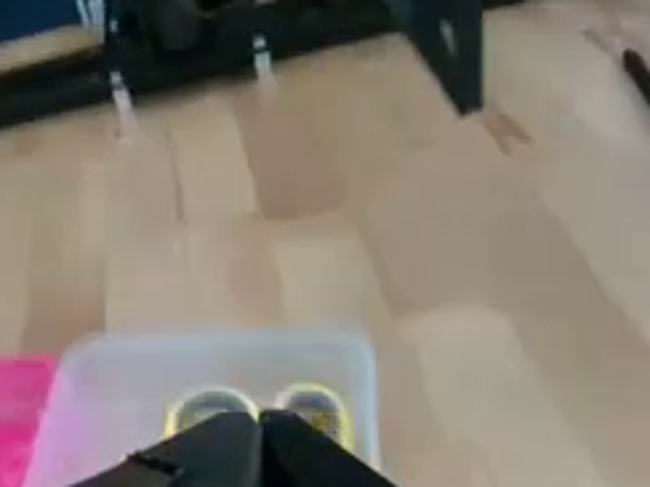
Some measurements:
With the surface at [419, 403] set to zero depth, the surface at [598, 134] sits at 15.1 centimetres.
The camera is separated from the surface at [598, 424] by 36.0 centimetres.
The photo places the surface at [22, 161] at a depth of 60.0 centimetres.
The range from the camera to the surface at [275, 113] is 60.1 centimetres.
